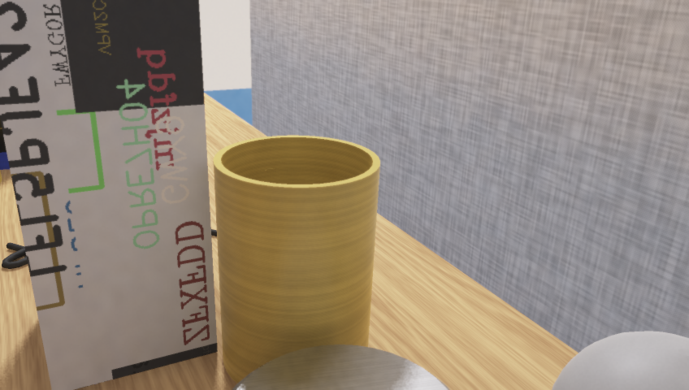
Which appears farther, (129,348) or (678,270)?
(678,270)

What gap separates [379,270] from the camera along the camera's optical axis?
340mm

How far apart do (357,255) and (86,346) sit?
4.62 inches

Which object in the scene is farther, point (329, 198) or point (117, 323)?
point (117, 323)

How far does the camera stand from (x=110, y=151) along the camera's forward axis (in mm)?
209

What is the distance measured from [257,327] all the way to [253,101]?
1091 mm

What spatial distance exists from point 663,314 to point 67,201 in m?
0.463

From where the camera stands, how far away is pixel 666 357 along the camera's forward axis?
165 mm

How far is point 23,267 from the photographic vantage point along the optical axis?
327 millimetres

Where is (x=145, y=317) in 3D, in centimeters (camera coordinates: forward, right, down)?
(23.8, -8.4, 5.2)

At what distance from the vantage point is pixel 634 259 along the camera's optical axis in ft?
1.595

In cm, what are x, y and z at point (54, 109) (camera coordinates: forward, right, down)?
(19.5, -10.0, -3.0)

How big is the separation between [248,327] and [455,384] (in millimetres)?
95

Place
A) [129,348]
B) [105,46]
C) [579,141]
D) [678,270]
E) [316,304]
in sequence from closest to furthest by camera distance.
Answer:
[105,46] → [316,304] → [129,348] → [678,270] → [579,141]

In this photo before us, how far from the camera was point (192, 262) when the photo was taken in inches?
9.43

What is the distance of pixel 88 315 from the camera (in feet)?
0.743

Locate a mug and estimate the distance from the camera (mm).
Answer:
(293, 246), 208 mm

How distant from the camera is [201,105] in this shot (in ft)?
0.716
